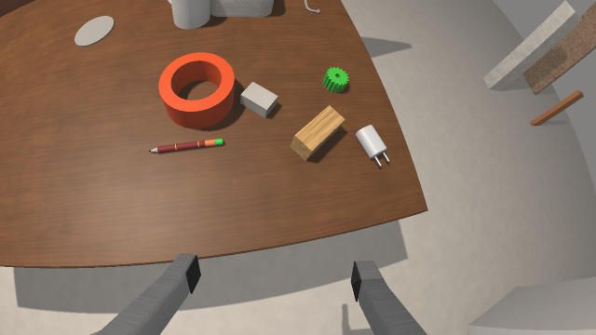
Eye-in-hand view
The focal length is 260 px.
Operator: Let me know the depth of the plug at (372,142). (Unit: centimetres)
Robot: Looks like 40 cm.
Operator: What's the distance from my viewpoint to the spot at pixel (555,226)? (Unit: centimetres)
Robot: 141 cm.
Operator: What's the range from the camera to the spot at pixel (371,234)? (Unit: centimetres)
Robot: Depth: 105 cm.
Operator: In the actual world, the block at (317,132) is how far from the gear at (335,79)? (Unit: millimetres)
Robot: Around 125 mm.
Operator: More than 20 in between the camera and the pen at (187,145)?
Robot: No.
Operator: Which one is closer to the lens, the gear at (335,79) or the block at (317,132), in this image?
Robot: The block.
